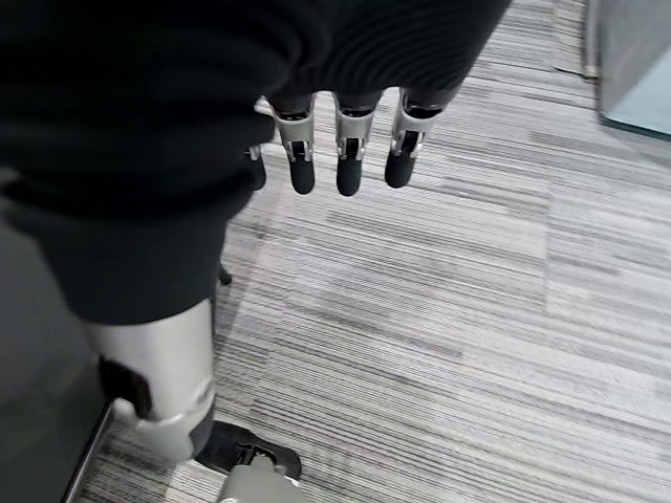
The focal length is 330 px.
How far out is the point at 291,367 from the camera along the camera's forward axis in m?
0.585

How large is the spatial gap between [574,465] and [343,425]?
36.4 centimetres

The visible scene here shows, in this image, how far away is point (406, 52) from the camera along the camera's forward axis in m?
0.073

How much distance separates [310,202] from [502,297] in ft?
1.356

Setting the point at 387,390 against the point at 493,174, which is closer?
the point at 387,390

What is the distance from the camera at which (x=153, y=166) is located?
0.053m

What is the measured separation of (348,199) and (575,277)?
453mm

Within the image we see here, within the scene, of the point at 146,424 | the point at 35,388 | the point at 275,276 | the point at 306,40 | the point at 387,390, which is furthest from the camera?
the point at 275,276

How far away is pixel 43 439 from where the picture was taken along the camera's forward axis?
0.281 meters

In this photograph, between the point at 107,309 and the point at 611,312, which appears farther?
the point at 611,312

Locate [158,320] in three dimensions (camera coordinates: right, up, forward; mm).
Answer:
(-34, -11, 71)

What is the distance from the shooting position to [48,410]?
280mm

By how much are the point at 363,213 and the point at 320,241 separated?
109 millimetres

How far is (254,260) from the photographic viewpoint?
65.9 cm

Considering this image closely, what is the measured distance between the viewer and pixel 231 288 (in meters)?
0.641

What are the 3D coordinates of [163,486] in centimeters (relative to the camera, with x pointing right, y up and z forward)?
(-25.0, -35.0, 53.0)

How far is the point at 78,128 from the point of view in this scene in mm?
46
